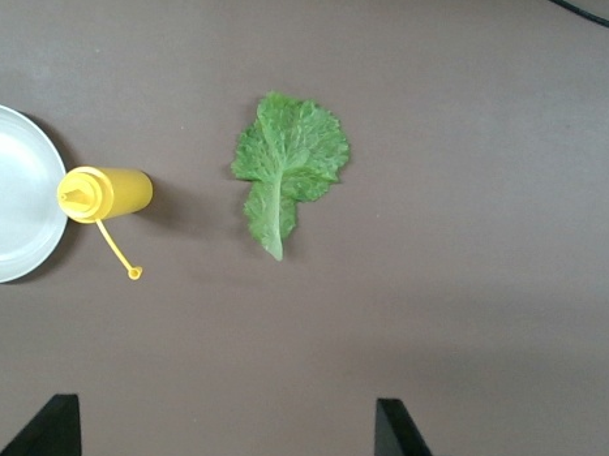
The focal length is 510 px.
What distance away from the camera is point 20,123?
0.517 meters

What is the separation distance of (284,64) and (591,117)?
33.3 cm

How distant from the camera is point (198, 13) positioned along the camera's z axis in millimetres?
531

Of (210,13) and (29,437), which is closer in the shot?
(29,437)

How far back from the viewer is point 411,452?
0.120 m

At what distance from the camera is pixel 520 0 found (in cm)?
54.4

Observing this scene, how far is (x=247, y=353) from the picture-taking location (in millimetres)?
575

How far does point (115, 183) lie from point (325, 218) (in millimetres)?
230

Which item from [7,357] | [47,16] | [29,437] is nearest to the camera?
[29,437]

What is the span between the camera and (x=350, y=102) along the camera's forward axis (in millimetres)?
549

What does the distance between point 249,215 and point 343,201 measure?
0.105 m

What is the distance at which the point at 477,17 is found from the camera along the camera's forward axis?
1.784 feet

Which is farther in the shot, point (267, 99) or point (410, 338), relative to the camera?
point (410, 338)

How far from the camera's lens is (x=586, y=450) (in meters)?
0.604

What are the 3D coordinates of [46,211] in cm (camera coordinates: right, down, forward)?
(-28.8, -1.8, 54.0)

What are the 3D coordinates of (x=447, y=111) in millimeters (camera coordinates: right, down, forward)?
(153, -126, 554)

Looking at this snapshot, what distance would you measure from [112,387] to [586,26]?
0.656 metres

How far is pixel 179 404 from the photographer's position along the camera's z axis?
0.579 metres

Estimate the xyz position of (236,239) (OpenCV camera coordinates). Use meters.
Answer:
(-0.077, 0.012, 0.561)

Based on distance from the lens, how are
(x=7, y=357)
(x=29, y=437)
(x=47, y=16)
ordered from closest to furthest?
(x=29, y=437) → (x=47, y=16) → (x=7, y=357)

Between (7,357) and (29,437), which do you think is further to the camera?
(7,357)

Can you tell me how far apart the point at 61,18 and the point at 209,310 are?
1.179 feet

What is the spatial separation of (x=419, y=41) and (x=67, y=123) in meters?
0.392
